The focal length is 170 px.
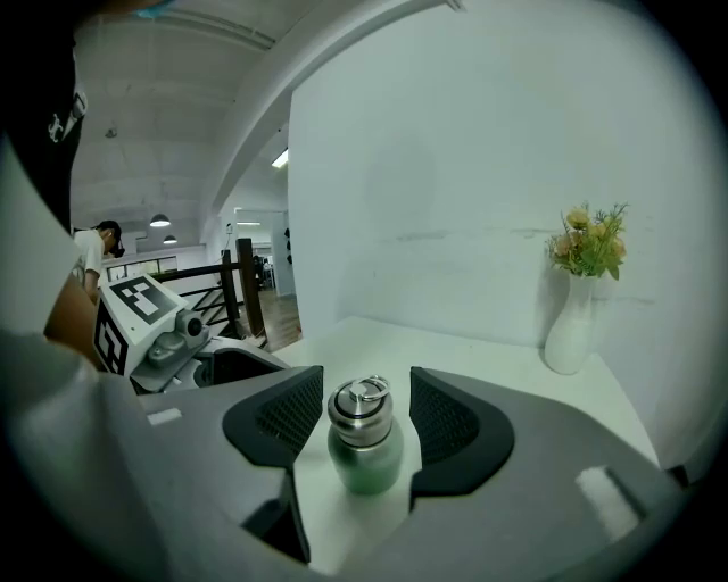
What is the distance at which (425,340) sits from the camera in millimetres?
451

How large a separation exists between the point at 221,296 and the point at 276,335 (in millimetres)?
859

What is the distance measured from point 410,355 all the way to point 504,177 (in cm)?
49.2

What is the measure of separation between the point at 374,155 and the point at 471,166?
309 mm

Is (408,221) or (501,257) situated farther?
(408,221)

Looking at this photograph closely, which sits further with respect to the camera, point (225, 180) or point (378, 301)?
point (225, 180)

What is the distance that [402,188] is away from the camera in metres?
0.463

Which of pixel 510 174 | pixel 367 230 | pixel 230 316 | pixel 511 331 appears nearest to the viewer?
pixel 510 174

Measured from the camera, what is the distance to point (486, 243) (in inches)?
14.34

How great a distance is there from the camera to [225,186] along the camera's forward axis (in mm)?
1790

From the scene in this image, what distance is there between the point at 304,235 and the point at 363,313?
0.466m

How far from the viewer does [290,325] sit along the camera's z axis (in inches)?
94.25

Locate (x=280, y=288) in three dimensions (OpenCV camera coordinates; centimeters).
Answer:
(-227.5, 3.6, 433.4)

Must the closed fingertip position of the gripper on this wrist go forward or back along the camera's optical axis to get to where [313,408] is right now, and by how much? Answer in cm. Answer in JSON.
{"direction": "back", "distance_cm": 2.3}

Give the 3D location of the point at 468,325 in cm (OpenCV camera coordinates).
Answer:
(28.5, 10.8, 42.7)

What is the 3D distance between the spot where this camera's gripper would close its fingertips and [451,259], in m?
0.416

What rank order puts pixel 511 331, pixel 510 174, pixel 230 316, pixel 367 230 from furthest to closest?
pixel 230 316
pixel 367 230
pixel 511 331
pixel 510 174

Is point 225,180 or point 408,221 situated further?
point 225,180

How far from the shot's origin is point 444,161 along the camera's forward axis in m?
0.376

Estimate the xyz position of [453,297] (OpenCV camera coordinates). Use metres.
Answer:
(0.242, 0.029, 0.440)

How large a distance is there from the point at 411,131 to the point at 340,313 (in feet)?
2.319

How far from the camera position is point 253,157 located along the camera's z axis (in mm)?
1332

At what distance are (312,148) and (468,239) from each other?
773mm

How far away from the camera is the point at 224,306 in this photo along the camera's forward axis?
62.34 inches

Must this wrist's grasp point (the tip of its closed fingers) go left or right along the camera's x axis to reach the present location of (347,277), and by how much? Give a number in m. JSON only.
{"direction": "left", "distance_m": 0.061}

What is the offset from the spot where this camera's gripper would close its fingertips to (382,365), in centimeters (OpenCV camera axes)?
(4.7, 12.5, 25.9)

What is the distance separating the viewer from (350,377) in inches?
13.11
